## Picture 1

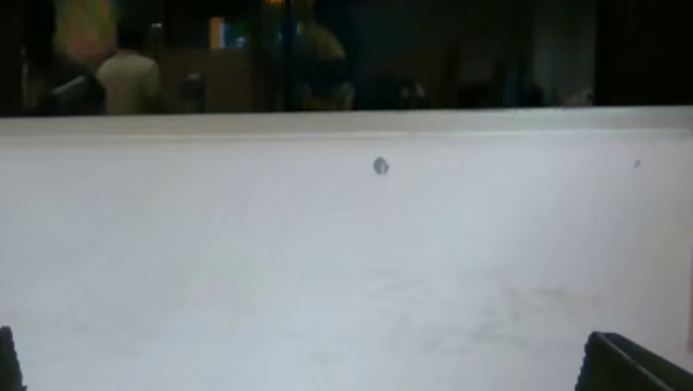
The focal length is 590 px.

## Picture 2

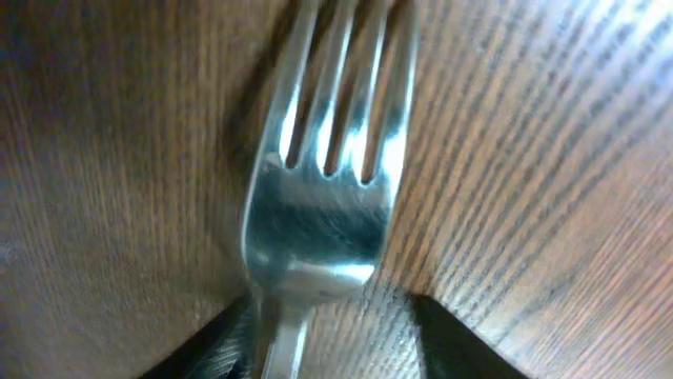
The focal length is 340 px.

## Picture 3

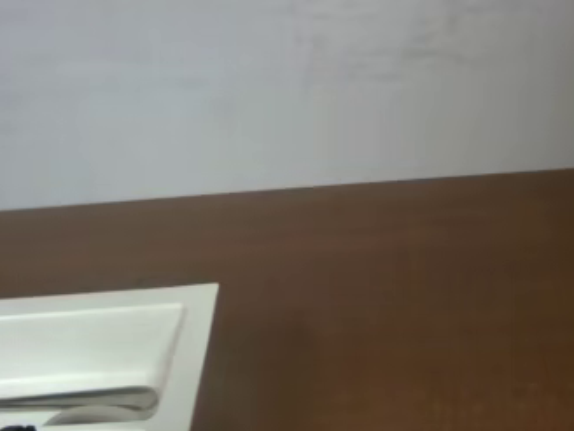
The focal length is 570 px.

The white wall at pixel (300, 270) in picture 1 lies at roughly 72 centimeters from the camera.
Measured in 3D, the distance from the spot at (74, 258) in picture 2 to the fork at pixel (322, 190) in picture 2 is 7 centimeters.
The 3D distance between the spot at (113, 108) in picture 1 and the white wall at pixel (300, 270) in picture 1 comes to 31 centimeters.
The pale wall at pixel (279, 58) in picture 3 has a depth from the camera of 57 centimeters.
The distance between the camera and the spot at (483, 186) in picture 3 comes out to 59 centimeters.
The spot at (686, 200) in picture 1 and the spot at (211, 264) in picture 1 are 54 centimeters apart.
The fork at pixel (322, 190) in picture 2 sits 7 centimeters from the camera.
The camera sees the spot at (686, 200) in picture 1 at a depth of 67 centimeters.
